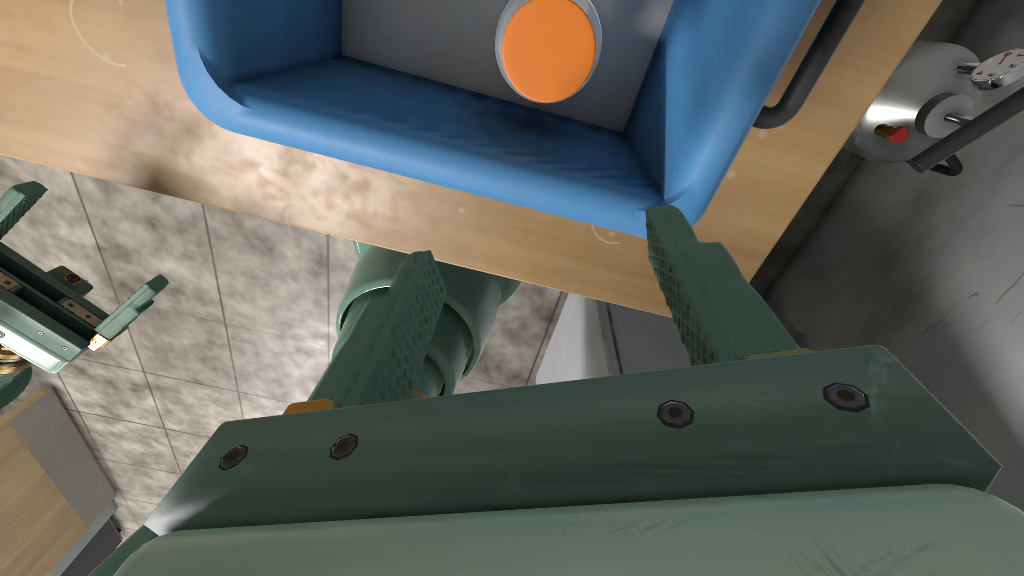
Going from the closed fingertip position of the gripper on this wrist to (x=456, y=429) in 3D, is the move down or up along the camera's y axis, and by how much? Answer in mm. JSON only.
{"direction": "down", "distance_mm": 34}

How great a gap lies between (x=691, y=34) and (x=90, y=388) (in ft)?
8.771

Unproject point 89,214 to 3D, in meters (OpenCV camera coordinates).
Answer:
(-1.403, -0.244, 1.382)

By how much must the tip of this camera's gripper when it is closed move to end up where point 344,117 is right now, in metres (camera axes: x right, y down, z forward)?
(-0.098, -0.077, 0.068)

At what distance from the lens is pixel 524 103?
33.8cm

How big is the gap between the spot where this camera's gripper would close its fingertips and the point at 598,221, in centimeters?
9.9

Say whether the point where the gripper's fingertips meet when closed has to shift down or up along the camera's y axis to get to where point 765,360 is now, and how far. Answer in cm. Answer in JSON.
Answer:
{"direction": "down", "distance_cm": 2.3}

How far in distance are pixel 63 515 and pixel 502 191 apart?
3135 millimetres

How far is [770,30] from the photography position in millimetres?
181

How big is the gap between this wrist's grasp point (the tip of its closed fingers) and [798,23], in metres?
0.155

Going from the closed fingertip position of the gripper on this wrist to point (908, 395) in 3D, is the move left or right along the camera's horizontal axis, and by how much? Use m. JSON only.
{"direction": "right", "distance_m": 0.039}

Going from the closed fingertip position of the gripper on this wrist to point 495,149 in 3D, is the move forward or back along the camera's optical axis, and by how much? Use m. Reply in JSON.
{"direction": "forward", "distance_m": 0.083}

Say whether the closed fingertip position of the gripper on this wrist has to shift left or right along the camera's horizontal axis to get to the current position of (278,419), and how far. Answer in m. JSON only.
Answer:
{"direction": "left", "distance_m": 0.052}

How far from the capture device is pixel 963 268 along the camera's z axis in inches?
32.78

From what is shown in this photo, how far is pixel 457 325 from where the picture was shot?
82.9cm

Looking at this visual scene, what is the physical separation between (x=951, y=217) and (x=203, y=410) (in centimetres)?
267.3

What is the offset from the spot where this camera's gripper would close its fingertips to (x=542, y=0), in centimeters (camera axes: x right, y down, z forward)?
(0.4, -11.8, 3.7)

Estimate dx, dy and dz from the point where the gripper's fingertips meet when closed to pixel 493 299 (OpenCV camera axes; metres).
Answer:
(-0.052, 0.039, 0.808)

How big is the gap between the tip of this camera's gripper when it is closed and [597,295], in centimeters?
32.8

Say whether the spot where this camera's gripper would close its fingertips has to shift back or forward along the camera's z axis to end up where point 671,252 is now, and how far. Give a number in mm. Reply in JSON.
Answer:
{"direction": "back", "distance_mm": 38}
